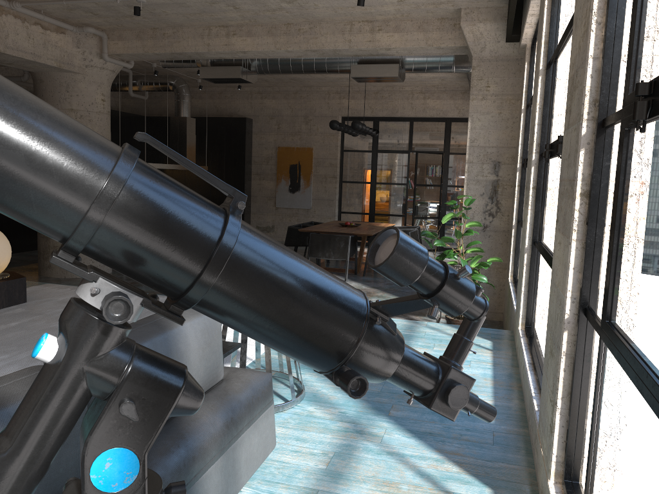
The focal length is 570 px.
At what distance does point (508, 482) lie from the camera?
2.36 meters

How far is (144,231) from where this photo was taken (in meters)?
0.47

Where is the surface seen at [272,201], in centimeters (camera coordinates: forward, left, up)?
(1434, 143, 116)

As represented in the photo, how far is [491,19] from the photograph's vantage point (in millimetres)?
6465

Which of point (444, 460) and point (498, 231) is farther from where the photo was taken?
point (498, 231)

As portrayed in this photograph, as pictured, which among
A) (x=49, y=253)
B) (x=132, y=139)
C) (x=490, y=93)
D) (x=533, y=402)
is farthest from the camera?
(x=132, y=139)

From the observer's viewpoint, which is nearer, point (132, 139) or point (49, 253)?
point (49, 253)

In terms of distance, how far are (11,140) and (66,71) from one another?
29.0 feet

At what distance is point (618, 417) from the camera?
1.43 m

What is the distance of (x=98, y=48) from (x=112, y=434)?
351 inches

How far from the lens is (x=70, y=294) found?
546 centimetres

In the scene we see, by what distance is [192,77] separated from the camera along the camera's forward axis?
12887mm

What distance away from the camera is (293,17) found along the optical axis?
7.24 metres

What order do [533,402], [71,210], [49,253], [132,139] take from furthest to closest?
[132,139], [49,253], [533,402], [71,210]

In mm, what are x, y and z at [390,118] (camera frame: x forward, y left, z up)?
(13538, -1458, 3046)

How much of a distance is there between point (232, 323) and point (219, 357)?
182cm

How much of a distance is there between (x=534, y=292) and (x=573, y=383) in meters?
1.95

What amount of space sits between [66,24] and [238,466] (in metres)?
7.48

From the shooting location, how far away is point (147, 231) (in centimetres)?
47

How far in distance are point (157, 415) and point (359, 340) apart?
0.66ft

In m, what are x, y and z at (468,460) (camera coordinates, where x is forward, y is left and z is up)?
(2.53, -0.62, -0.95)

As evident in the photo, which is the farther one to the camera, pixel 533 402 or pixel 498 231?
pixel 498 231

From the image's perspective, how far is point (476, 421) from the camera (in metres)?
2.95
